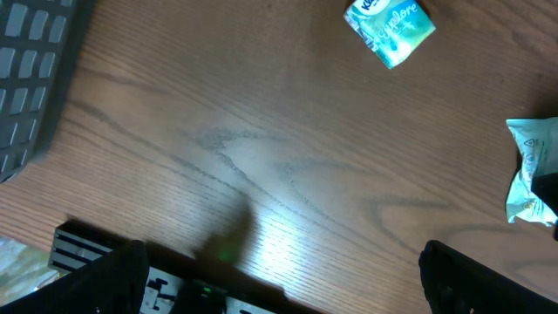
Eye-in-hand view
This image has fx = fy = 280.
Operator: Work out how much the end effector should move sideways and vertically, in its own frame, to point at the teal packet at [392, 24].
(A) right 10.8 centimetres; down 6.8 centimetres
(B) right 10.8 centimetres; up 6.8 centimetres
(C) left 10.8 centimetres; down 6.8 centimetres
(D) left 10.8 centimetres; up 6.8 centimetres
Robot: (B) right 10.8 centimetres; up 6.8 centimetres
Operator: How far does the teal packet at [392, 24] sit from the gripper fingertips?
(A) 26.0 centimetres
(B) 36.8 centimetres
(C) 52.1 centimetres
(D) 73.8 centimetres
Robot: (A) 26.0 centimetres
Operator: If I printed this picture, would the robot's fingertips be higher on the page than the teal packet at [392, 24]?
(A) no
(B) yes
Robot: (A) no
